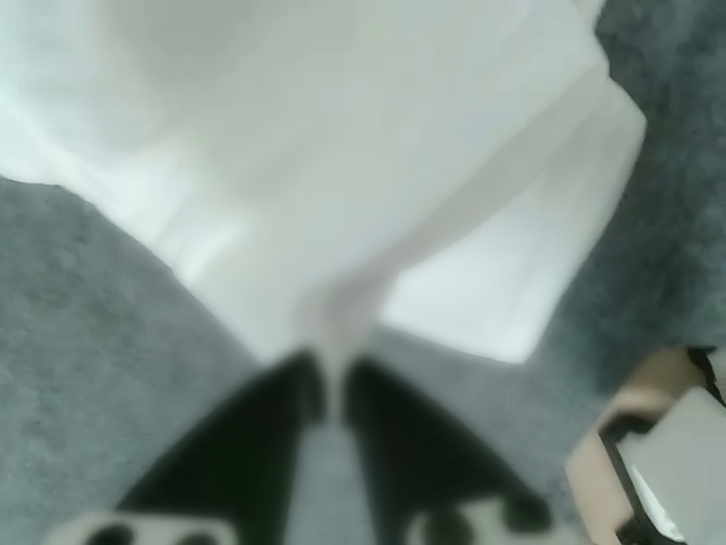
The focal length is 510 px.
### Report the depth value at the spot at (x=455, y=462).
0.089 m from the camera.

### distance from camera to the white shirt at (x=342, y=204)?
I'd estimate 0.180 m.

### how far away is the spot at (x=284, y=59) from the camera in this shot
Approximately 0.168 m.

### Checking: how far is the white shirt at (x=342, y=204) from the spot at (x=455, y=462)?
I get 0.110 m.

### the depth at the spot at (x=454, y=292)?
0.209 m.

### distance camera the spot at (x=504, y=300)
Roughly 0.210 m.

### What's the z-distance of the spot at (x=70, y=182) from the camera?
Close to 0.181 m.

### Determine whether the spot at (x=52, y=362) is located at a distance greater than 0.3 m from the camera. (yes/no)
no

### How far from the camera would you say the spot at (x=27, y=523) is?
Looks like 0.257 m.

